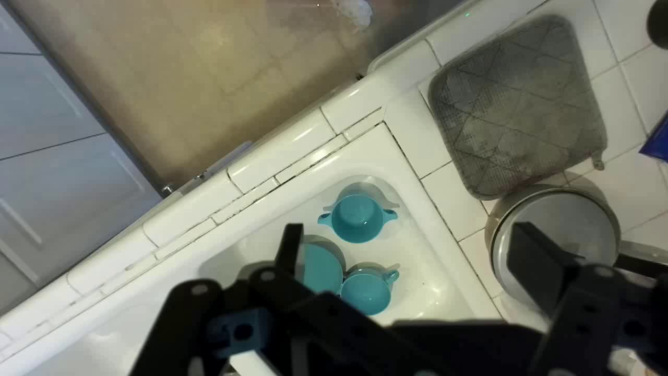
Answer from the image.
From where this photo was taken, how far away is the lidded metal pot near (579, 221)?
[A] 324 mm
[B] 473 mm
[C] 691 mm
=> B
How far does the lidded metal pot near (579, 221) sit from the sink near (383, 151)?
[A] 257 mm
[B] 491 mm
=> A
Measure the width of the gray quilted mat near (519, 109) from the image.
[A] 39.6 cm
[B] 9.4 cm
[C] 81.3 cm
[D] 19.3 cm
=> D
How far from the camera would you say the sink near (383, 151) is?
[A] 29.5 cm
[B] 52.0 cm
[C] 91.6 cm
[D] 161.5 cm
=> B
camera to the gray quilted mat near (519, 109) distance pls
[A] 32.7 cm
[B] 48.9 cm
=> B
